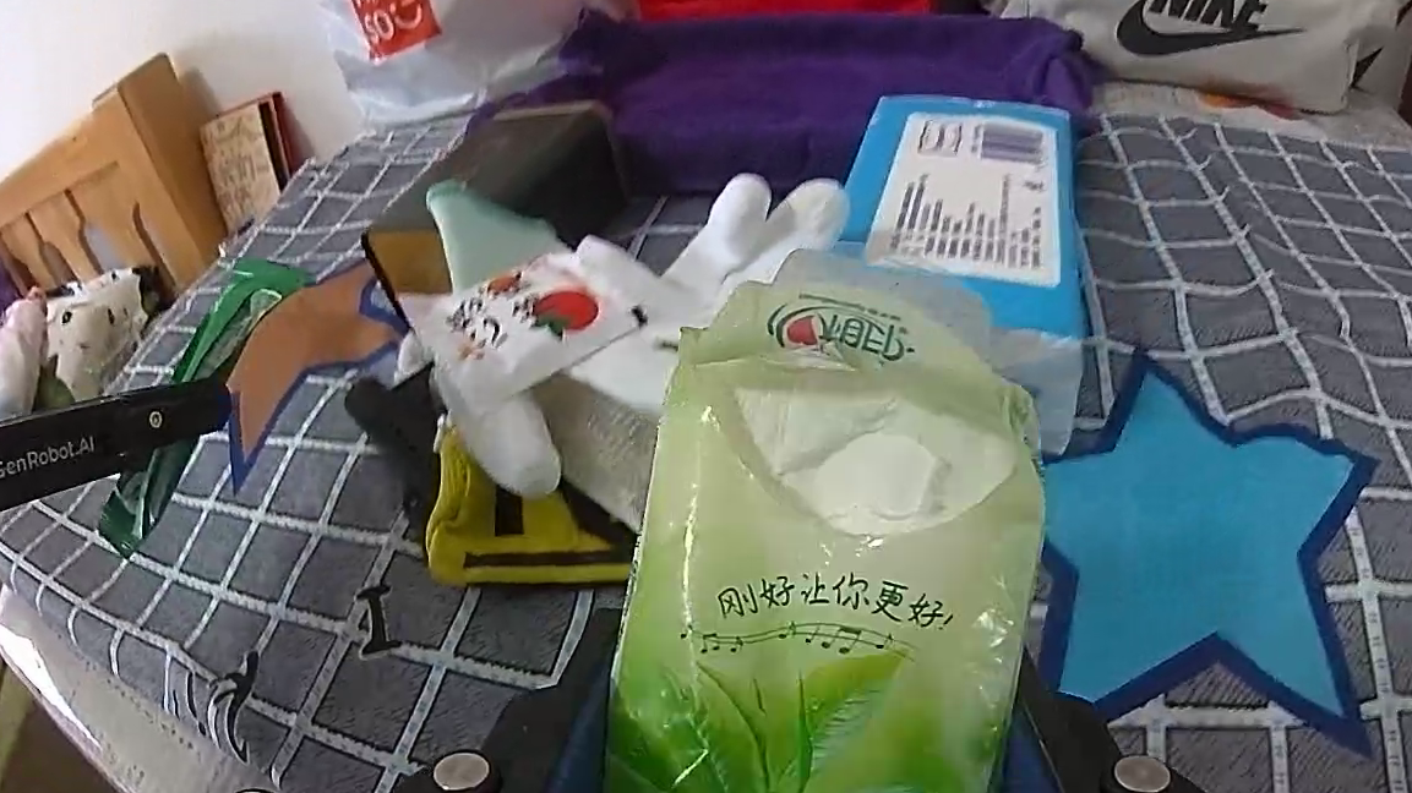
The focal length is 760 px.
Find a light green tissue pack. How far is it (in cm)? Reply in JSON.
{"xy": [844, 521], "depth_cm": 9.3}
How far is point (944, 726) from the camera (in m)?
0.09
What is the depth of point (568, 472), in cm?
20.3
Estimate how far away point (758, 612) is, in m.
0.09
